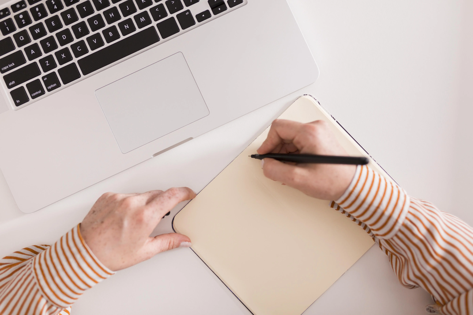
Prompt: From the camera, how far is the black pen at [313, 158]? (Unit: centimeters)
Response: ~33.4 cm

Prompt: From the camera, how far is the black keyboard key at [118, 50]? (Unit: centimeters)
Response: ~38.6 cm

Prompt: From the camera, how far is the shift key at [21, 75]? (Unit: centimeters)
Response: ~38.6 cm

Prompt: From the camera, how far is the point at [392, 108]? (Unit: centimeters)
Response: ~41.7 cm

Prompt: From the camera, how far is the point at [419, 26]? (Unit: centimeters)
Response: ~42.0 cm

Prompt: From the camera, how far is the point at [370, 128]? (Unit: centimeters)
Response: ~41.7 cm

